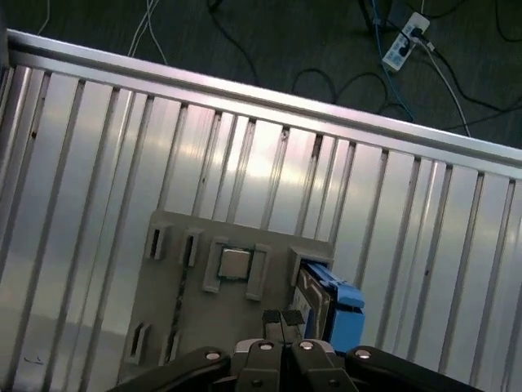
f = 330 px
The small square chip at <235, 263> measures 3.1 cm across.
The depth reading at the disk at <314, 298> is 25.1 cm.
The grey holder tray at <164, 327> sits 35.5 cm from the camera.
